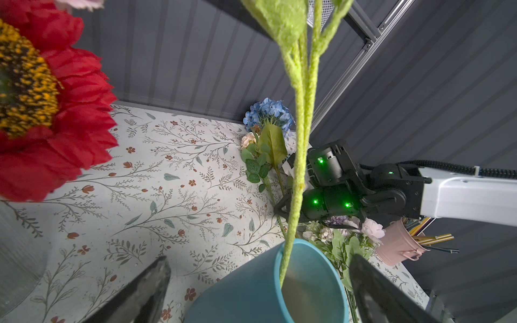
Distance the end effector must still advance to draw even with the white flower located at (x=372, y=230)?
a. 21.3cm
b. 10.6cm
a
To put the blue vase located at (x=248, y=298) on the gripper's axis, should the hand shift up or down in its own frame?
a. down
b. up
a
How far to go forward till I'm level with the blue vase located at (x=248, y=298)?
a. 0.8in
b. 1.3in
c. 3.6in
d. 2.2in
a
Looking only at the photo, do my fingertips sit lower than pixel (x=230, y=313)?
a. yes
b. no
b
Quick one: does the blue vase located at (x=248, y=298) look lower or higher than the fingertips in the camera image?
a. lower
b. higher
a
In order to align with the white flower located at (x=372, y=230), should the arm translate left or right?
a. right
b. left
a
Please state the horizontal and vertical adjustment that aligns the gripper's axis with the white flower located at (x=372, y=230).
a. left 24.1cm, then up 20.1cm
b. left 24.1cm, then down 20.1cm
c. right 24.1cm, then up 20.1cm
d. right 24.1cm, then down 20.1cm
d
